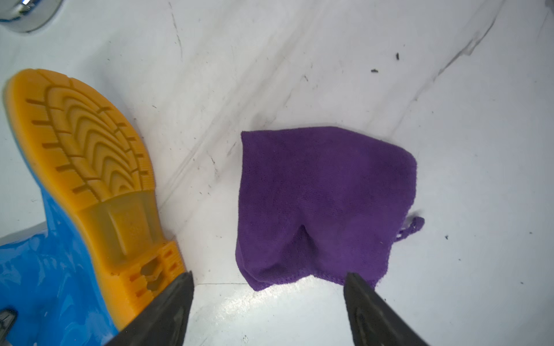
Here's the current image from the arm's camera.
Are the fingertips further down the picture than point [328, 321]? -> No
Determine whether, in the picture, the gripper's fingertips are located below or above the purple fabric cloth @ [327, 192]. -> Below
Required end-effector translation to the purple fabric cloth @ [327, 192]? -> Right: 38 millimeters, up: 8 millimeters, forward: 66 millimeters
